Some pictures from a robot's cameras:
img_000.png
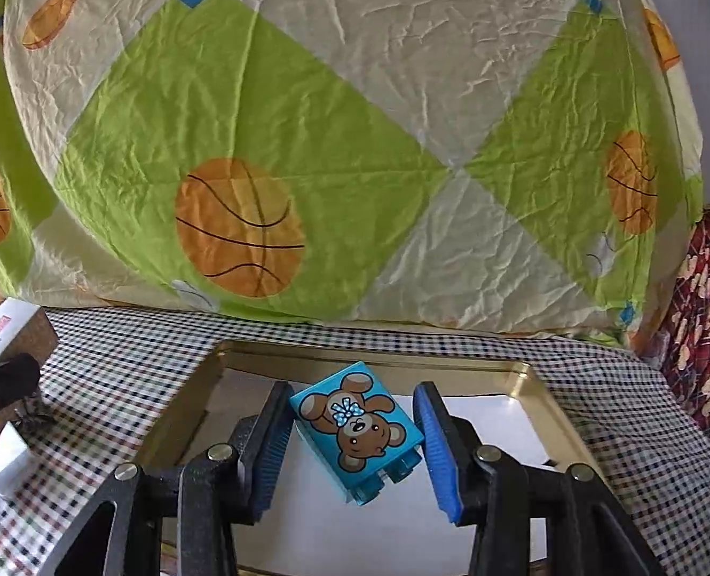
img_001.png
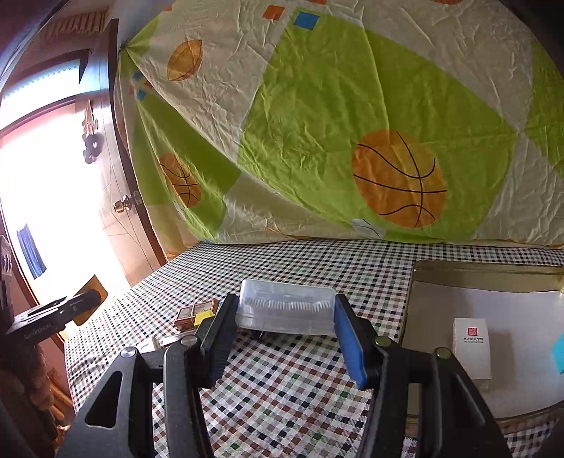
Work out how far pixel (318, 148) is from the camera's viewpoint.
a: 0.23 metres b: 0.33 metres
b
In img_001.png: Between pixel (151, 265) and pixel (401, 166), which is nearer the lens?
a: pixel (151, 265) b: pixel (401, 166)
b
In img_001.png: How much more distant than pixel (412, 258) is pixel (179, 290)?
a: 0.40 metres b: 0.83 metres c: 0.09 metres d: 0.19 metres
c
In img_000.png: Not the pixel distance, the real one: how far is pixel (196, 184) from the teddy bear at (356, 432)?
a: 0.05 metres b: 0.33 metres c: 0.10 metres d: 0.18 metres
b
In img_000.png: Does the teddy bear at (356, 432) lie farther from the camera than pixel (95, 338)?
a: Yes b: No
b
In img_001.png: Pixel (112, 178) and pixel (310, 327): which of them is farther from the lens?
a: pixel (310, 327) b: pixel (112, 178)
b
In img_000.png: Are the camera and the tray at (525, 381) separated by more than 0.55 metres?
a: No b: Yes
a
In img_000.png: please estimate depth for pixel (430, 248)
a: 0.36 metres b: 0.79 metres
a
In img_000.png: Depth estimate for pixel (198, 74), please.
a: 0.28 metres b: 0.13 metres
a
